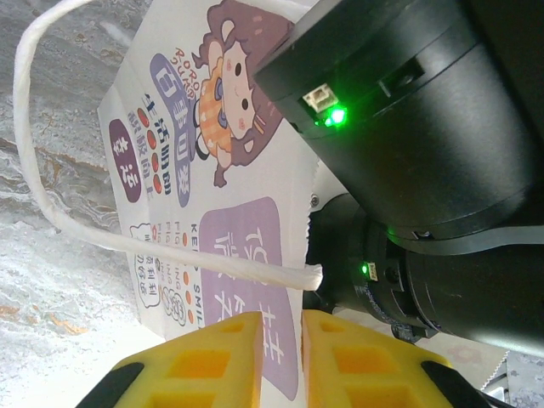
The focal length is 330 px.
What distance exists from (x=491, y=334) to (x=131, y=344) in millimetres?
304

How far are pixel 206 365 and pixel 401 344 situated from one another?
4.2 centimetres

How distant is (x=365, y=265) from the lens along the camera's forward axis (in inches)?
5.04

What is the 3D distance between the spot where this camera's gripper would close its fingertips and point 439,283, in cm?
5.2

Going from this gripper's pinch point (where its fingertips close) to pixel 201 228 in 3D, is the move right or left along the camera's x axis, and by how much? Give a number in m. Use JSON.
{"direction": "left", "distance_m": 0.039}

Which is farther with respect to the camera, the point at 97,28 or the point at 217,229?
the point at 97,28

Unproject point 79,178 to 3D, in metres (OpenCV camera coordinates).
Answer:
(-0.177, -0.023, 0.298)

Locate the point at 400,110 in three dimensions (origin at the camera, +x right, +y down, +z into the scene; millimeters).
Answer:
(24, -18, 63)

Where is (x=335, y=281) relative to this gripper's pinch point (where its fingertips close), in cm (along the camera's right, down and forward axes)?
(2.4, -0.2, 5.1)

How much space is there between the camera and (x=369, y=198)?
0.09 meters

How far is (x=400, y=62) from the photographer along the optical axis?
2.28 inches

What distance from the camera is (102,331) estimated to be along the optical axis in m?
0.29

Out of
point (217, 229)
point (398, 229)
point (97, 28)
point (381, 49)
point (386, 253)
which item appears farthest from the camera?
point (97, 28)

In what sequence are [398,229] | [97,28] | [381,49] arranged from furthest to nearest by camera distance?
[97,28] > [398,229] > [381,49]

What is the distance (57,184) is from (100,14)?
0.566ft

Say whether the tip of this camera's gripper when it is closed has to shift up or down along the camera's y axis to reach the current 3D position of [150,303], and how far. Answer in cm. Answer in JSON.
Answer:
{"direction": "down", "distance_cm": 4.9}

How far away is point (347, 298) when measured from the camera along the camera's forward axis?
14.2 centimetres

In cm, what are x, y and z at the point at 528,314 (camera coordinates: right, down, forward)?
(6.5, 2.8, 8.5)

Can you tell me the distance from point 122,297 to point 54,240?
77 millimetres

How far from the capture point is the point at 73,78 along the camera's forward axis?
11.92 inches

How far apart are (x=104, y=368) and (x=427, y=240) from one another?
0.31 meters

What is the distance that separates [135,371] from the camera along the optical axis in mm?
61

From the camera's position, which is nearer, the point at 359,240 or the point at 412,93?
the point at 412,93

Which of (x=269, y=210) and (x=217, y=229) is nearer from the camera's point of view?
(x=269, y=210)

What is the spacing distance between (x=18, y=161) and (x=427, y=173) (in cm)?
32.1

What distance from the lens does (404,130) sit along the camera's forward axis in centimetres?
6.5

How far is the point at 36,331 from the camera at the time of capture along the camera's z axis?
0.27 m
